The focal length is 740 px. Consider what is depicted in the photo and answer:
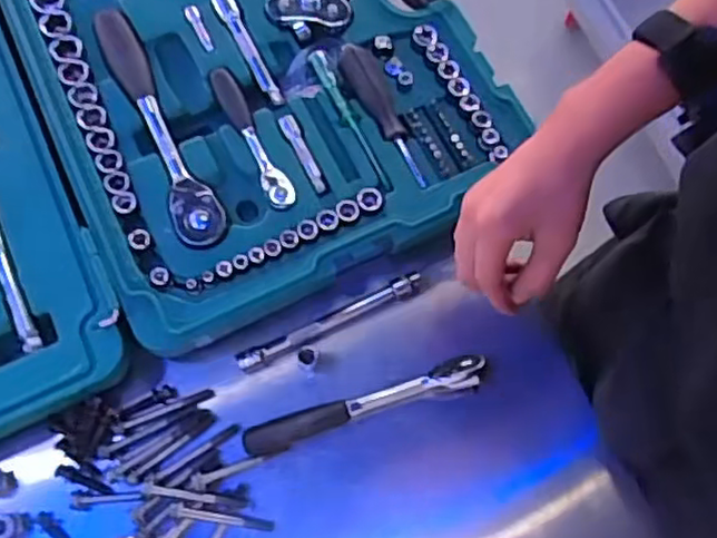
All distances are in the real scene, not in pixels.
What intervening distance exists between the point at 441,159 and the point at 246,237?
0.176 m

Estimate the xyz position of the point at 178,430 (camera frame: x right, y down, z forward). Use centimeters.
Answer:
(-14.0, 12.5, 58.4)

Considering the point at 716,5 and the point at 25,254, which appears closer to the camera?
the point at 716,5

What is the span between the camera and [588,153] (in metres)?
0.454

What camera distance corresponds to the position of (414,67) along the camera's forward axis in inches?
25.90

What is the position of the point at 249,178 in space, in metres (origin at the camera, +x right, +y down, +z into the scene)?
(-0.091, -0.076, 0.619)

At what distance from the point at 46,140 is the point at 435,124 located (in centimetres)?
32.8

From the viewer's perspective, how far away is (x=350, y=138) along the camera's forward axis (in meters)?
0.630

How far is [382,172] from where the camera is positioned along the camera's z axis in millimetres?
622

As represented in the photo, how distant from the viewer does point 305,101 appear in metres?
0.642

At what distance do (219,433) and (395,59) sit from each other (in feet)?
1.162

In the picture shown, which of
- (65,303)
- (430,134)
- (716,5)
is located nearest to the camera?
(716,5)

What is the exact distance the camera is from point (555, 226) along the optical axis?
0.468 meters

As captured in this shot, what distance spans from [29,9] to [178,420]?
392 mm

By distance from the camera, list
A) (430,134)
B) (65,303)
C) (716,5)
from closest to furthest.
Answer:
(716,5)
(65,303)
(430,134)

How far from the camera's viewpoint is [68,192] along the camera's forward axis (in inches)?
23.72

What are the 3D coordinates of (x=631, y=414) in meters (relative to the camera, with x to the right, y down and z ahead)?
(0.192, 0.102, 0.522)

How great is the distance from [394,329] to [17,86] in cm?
38.4

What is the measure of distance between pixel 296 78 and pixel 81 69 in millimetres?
188

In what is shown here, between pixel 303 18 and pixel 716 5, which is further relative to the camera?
pixel 303 18

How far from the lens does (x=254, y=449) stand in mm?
579

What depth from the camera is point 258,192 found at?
2.026ft
